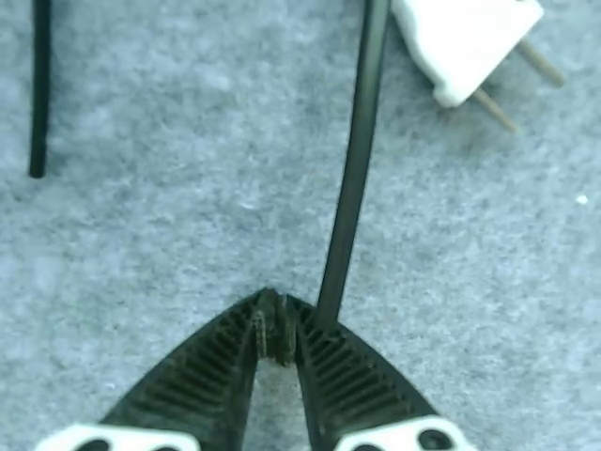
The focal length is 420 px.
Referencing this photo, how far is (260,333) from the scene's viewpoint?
10.6 centimetres

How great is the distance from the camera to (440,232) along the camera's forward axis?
0.363 ft

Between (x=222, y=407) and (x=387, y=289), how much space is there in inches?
2.12

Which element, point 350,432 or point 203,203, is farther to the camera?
point 203,203

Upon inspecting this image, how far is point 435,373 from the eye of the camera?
12.5 cm

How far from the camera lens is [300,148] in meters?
0.103

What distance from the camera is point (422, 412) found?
0.267ft

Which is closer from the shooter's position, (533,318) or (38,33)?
(38,33)

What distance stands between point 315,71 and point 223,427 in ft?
0.252

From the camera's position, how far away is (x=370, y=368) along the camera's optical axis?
0.300 ft

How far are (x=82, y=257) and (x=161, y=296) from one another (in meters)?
0.022

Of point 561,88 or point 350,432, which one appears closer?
point 350,432

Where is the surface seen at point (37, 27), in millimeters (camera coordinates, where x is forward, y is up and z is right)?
(91, 43, -59)

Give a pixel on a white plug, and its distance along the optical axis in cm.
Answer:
(470, 42), 8.4 cm

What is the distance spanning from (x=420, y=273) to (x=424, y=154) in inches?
1.27

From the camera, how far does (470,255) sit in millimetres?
113

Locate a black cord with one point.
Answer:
(352,168)

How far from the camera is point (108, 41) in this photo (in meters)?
0.095

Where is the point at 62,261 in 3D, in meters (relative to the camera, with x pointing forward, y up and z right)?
(0.112, -0.009, -0.066)
